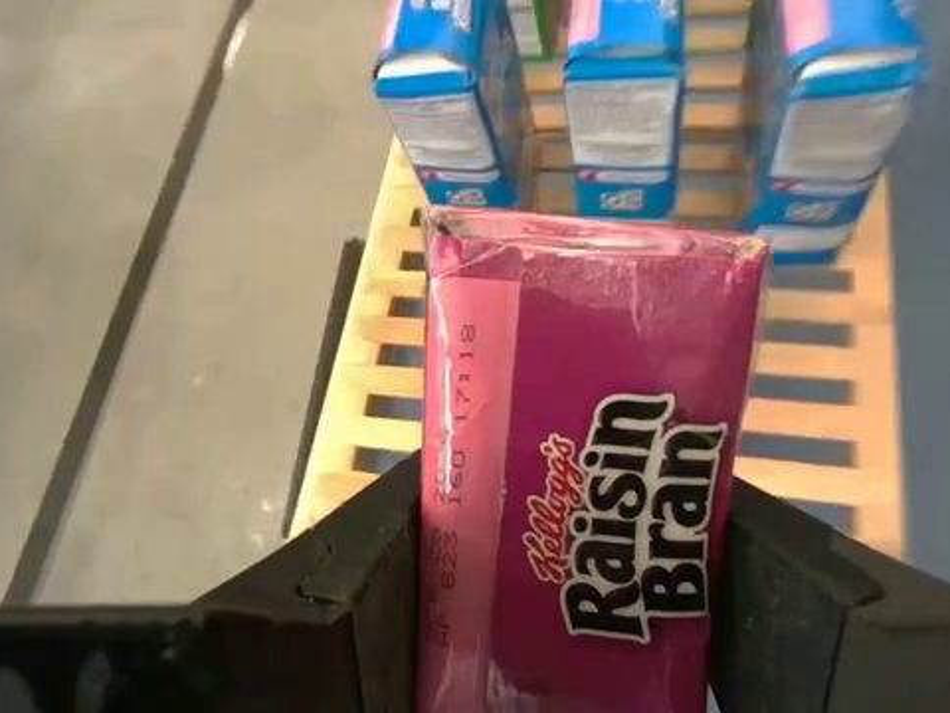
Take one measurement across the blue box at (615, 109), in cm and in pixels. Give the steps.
Actual size: about 3.9 cm
Endpoints: (567, 109), (681, 109)
Size in the image = 681 - 567 = 114 px
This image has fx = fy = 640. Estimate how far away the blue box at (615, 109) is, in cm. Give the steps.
Distance = focal length * actual size / size in the image = 640 * 3.9 / 114 = 21.9 cm
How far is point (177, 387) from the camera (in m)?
1.515
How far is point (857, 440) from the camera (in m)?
0.263
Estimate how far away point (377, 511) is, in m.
0.079
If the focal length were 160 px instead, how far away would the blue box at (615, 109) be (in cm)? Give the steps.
Distance = focal length * actual size / size in the image = 160 * 3.9 / 114 = 5.5 cm
